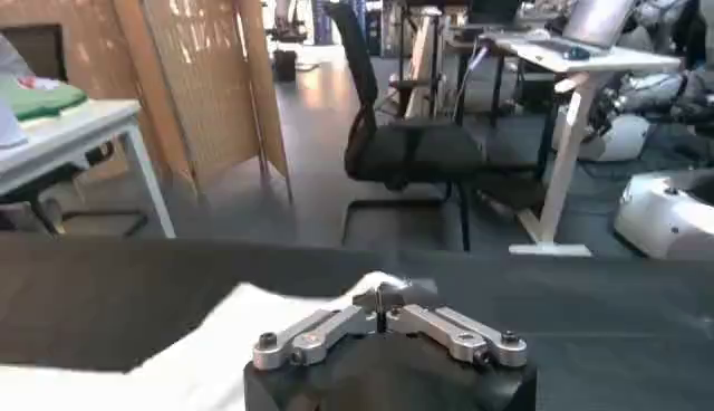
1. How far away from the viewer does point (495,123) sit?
9.9 feet.
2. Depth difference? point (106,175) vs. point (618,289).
6.4 feet.
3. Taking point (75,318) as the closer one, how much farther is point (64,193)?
5.9 feet.
